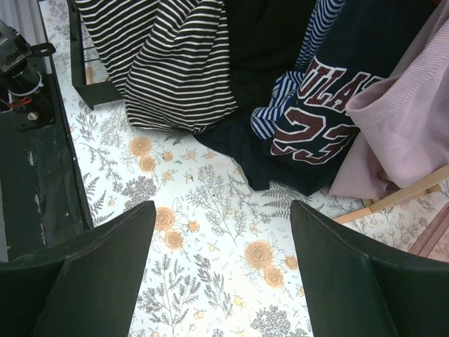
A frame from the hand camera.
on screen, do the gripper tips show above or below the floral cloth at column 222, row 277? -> Above.
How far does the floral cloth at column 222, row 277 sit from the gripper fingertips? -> 12.6 in.
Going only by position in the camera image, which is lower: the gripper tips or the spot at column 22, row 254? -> The spot at column 22, row 254.
